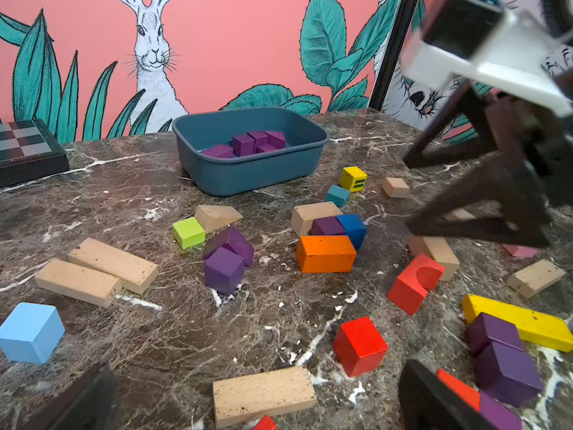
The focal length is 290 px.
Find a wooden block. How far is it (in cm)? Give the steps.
Location: (249, 397)
Edge pixels: (215, 405), (311, 383)
Size in pixels = √((311 - 215)² + (405 - 383)²) = 98 px
Actual size ≈ 7.3 cm
Depth = focal length · actual size / size in pixels = 290 · 7.3 / 98 = 21.6 cm
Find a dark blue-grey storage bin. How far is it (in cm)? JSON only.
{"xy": [223, 176], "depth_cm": 40.8}
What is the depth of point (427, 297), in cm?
32.1
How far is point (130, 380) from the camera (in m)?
0.224
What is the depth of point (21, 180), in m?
0.401
